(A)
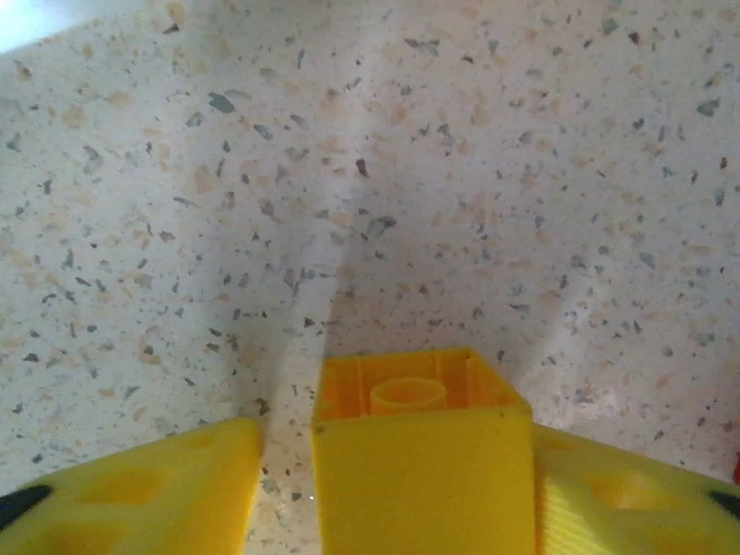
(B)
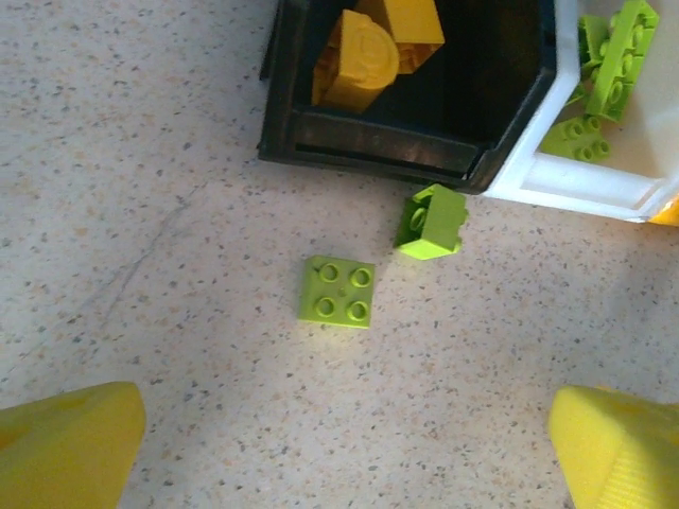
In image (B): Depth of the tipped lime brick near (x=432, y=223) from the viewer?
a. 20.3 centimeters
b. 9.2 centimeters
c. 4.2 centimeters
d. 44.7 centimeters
a
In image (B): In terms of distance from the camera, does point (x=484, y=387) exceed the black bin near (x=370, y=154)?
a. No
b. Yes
b
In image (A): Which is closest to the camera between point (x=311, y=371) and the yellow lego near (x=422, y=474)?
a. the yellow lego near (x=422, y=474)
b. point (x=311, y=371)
a
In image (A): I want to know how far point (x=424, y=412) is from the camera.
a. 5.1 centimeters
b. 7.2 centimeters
b
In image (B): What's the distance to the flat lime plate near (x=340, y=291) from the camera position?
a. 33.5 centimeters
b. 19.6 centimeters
b
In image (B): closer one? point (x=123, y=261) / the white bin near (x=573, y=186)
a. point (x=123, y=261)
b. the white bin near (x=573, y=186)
a
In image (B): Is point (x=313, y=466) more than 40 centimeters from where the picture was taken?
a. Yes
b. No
b
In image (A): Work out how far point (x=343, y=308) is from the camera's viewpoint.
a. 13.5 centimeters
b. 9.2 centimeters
b
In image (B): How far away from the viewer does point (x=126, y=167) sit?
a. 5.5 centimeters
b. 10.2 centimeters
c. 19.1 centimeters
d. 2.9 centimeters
c
